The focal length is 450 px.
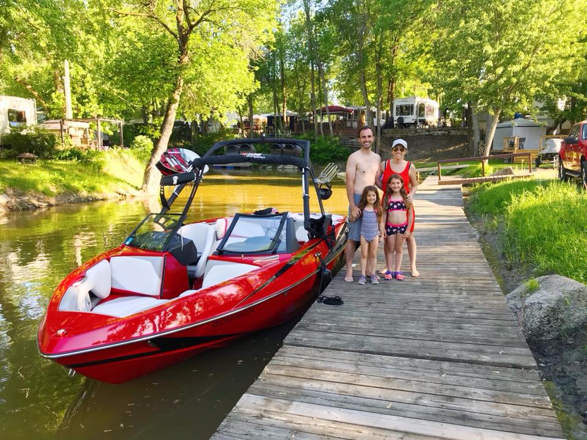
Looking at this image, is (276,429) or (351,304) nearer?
(276,429)

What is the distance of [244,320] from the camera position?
4730 mm

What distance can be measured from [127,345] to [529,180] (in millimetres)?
11927

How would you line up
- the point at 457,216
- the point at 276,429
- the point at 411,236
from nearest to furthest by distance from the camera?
the point at 276,429 → the point at 411,236 → the point at 457,216

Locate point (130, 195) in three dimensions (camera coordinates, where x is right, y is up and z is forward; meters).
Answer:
(-7.15, 1.09, 19.72)

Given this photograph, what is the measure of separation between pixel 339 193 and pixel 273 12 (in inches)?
328

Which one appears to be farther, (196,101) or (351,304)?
(196,101)

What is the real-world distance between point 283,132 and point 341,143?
736 centimetres

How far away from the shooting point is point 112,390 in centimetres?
435

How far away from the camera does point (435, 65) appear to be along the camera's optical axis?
27.5 m

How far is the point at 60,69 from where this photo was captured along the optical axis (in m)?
25.7

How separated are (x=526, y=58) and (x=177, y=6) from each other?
14.5 m

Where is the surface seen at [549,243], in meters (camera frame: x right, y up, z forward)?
(3.52, -0.32, 6.18)

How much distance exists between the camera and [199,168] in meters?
6.19

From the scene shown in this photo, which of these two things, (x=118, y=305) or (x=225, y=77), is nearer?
(x=118, y=305)

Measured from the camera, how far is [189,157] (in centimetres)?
747

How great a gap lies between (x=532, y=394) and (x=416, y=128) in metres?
33.8

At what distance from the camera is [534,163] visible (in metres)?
20.7

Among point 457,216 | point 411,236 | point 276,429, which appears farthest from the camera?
point 457,216

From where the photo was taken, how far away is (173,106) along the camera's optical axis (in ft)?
64.4

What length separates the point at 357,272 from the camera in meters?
6.52

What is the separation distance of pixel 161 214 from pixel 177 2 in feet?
51.3

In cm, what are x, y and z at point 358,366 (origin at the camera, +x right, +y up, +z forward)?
(52, -119, 364)
